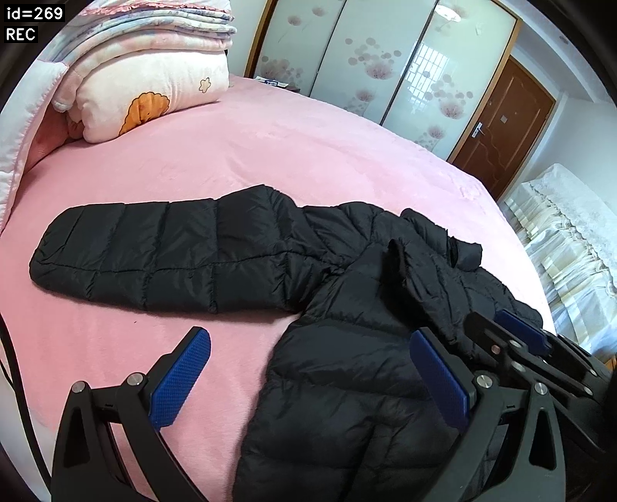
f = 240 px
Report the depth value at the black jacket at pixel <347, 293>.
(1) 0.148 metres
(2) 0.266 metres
2

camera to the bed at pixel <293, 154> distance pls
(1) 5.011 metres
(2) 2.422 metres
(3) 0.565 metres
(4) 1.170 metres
3

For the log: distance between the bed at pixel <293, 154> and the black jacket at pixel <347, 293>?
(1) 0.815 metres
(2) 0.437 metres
2

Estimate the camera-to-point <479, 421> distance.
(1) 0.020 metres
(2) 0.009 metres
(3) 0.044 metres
3

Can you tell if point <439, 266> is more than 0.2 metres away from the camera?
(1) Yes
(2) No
1

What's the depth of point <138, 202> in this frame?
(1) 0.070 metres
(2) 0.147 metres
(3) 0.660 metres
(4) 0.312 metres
4

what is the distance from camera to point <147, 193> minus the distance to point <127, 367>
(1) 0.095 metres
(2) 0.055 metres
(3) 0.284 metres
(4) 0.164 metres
4

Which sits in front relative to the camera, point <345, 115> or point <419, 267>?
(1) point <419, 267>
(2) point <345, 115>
1

